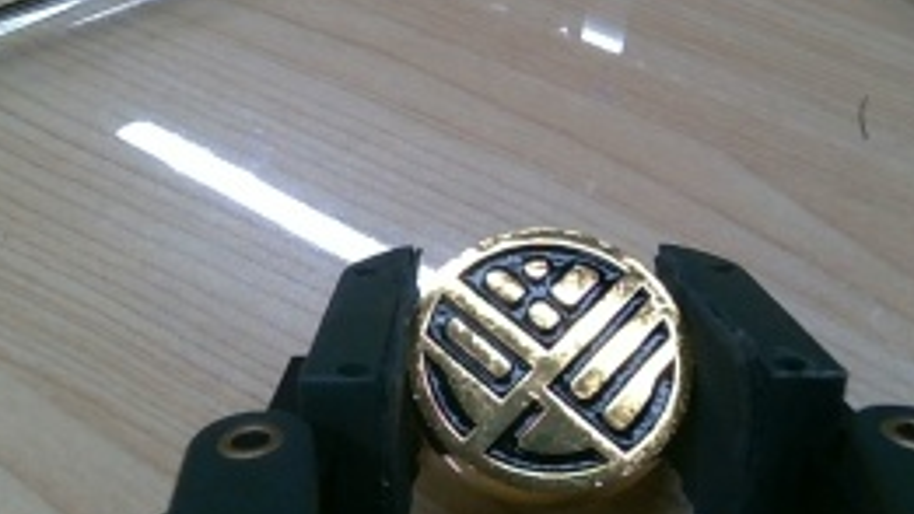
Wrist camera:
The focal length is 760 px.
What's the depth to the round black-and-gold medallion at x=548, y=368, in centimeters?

7.2

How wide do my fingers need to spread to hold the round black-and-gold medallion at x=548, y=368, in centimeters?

2.6

